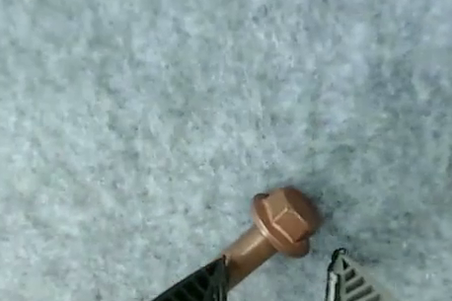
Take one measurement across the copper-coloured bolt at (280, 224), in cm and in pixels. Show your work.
True size ≈ 2.8 cm
Edges: (223, 251), (315, 209)
Size in pixels = √((315 - 223)² + (251 - 209)²) = 101 px
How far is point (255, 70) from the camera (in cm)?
11.0
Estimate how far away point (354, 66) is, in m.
0.107
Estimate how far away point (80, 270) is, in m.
0.138
